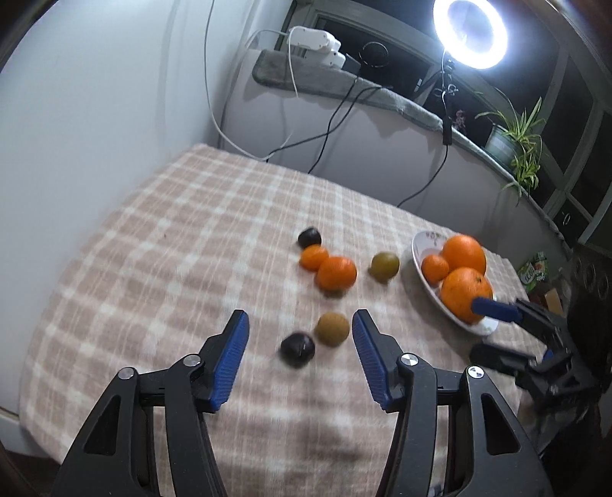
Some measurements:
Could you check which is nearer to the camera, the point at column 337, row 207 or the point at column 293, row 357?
The point at column 293, row 357
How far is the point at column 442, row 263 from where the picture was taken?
10.3 inches
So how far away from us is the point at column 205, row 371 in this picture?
2.8 inches
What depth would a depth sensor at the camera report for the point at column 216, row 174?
12.1 inches
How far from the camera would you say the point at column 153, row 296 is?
6.3 inches
